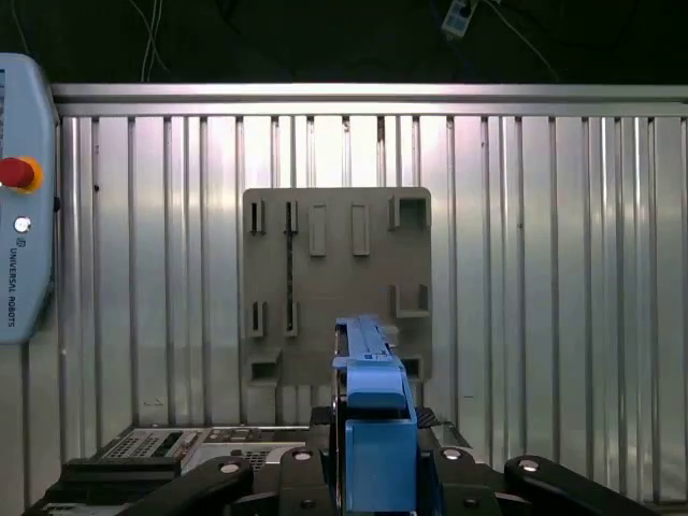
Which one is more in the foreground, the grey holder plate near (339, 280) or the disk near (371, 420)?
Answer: the disk
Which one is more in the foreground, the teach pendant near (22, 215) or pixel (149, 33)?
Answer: the teach pendant near (22, 215)
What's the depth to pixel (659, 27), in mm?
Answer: approx. 1348 millimeters
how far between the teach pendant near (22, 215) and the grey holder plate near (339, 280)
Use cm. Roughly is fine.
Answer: approx. 33 centimeters
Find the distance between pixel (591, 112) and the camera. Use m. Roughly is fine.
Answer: approx. 0.49 meters
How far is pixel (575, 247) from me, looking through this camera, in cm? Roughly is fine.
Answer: approx. 49 centimeters
